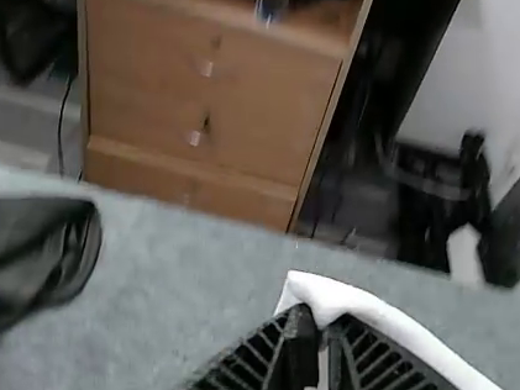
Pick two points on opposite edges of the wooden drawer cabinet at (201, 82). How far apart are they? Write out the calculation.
True size ≈ 52.6 cm
Edge pixels: (83, 82), (342, 82)
Size in the image = 342 - 83 = 259 px
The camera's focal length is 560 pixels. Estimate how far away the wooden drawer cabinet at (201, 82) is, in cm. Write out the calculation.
Depth = focal length * true size / size in the image = 560 * 52.6 / 259 = 113.7 cm
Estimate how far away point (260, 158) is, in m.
1.253
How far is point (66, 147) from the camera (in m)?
1.466
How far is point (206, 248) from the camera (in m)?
0.518
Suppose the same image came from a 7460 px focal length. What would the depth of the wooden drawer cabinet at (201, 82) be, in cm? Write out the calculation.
Depth = focal length * true size / size in the image = 7460 * 52.6 / 259 = 1515.0 cm
